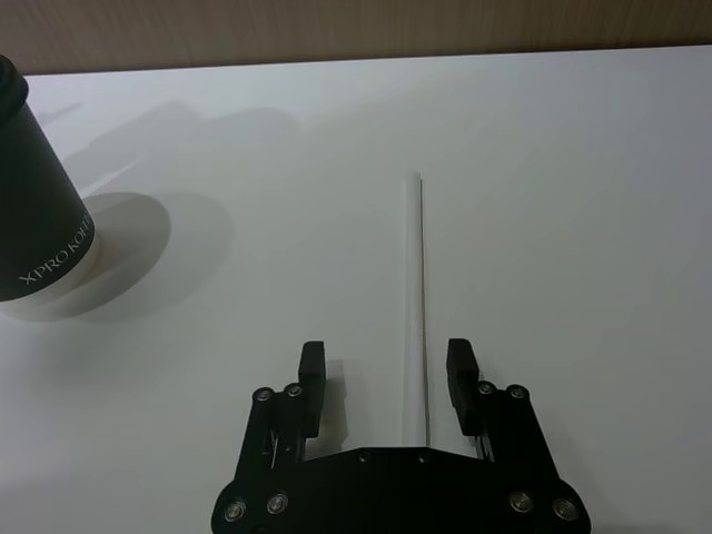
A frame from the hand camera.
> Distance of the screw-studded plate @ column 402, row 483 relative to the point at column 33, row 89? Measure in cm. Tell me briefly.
They're about 44.4 cm apart.
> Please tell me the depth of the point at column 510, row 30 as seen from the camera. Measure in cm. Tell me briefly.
Roughly 34.2 cm.
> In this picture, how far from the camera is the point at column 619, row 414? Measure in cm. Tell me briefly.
16.0 cm from the camera.
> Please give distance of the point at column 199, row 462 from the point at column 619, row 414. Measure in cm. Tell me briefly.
About 15.7 cm.
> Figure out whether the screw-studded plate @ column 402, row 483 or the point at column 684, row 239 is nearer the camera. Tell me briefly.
I'd say the screw-studded plate @ column 402, row 483.
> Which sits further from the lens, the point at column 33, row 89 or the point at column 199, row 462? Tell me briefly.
That would be the point at column 33, row 89.
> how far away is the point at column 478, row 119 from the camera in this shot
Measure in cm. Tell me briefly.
Its depth is about 29.1 cm.
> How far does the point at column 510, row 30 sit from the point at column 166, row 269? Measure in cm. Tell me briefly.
Best guess: 31.2 cm.
